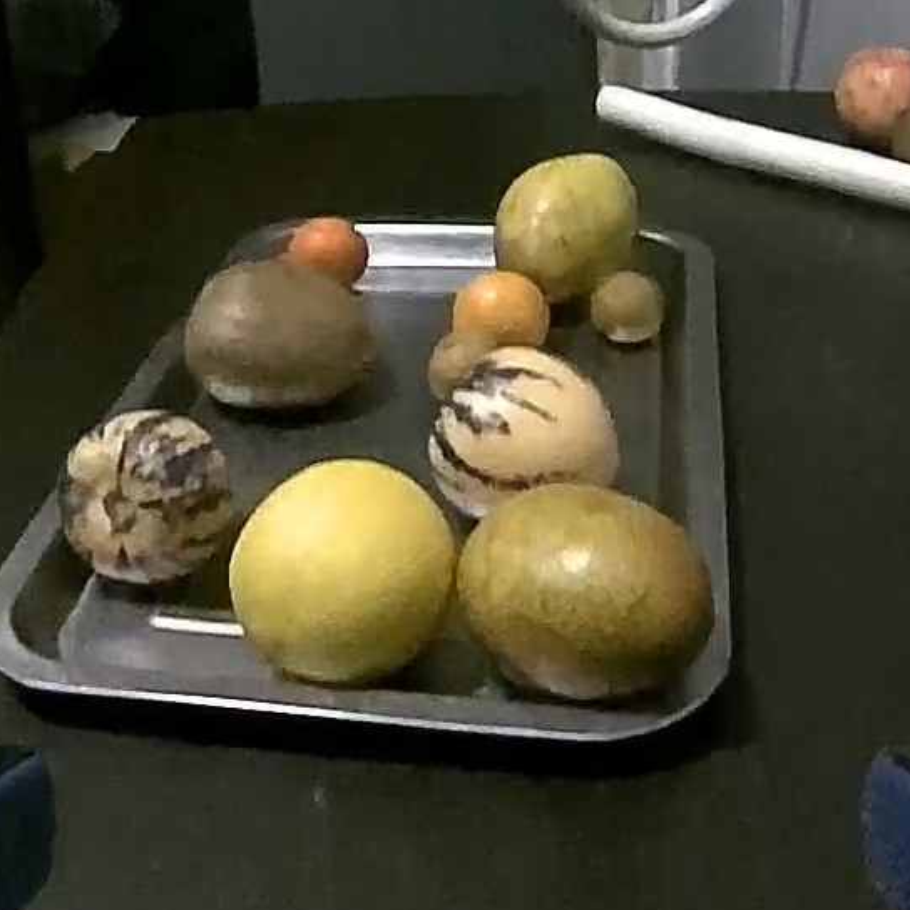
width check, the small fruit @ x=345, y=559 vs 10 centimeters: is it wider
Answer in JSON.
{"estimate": false}

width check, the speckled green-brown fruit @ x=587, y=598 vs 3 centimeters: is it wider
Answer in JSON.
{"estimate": true}

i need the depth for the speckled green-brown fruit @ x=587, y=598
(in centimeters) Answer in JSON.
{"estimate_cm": 28.8}

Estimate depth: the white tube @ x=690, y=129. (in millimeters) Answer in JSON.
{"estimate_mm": 632}

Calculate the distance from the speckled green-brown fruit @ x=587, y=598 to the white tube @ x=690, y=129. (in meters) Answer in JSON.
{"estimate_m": 0.409}

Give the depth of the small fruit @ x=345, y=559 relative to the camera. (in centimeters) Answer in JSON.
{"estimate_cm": 30.4}

